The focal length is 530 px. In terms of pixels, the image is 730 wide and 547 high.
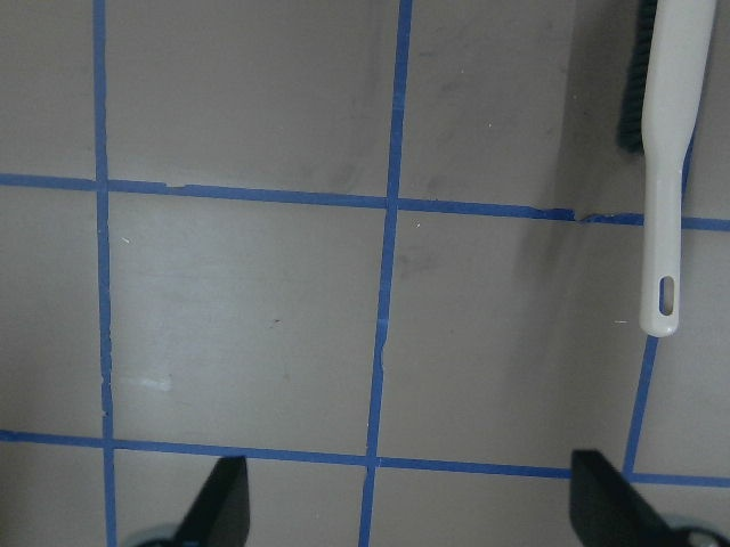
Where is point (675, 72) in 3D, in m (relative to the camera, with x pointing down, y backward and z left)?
(-0.142, -0.369, -0.216)

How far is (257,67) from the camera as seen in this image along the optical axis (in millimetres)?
423

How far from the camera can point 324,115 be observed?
430 millimetres

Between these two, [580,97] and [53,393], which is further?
[53,393]

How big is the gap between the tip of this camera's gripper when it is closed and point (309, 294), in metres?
0.308

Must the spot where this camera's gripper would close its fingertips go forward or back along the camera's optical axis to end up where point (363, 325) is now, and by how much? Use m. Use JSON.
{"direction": "forward", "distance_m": 0.304}

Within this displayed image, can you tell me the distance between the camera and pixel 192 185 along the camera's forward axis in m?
0.442

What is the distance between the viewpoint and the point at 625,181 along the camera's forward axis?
43.6 cm

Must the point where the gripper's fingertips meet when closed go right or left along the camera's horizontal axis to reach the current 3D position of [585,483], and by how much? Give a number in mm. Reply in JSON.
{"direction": "right", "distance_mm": 44}

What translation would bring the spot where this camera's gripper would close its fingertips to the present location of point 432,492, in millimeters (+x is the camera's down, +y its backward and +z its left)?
(146, -335, -50)

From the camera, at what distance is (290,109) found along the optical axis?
42.9 cm

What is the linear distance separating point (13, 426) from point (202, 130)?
328 mm

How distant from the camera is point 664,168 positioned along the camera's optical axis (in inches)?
14.86

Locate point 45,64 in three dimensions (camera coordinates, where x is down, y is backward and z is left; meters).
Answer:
(-0.170, -0.424, 0.259)

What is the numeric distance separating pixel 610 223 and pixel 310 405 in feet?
0.997

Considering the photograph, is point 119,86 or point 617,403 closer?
point 119,86

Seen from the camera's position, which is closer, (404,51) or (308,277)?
(404,51)

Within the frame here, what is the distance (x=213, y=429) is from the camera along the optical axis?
0.486 m

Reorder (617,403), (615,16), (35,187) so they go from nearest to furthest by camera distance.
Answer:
(615,16) < (35,187) < (617,403)

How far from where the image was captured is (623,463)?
0.487 metres

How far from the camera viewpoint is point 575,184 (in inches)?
17.22

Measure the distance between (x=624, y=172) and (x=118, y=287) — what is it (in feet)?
1.443

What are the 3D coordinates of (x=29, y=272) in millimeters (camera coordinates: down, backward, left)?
(-2, -459, 294)

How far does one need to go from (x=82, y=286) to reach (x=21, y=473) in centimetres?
19.8

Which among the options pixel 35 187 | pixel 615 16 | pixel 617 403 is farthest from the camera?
pixel 617 403

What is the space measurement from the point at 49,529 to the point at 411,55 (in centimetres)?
54.9

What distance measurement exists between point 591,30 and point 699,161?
0.140 meters
